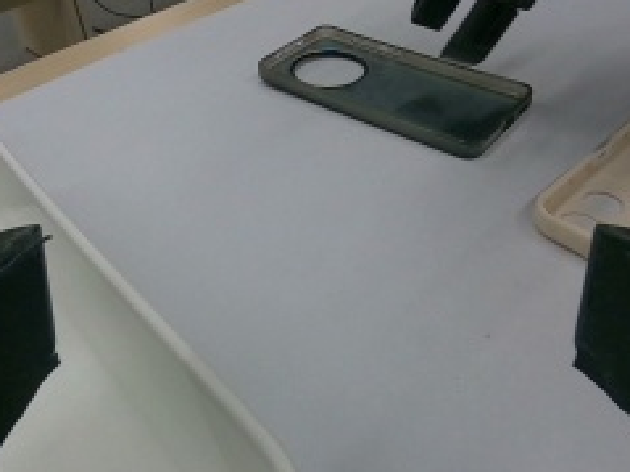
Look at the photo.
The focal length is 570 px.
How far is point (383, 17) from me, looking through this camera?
The depth is 46.6 cm.
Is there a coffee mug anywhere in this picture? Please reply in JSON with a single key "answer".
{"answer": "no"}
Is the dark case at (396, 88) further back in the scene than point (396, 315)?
yes
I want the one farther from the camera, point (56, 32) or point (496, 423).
Point (56, 32), it's more distant.
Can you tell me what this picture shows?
Two phone cases, one dark and see-through and one beige, lie on a pale table beside a whitish tray or bin, with dark gripper fingers at the edges of the view.
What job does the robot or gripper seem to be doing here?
Probably picking up or sorting phone cases
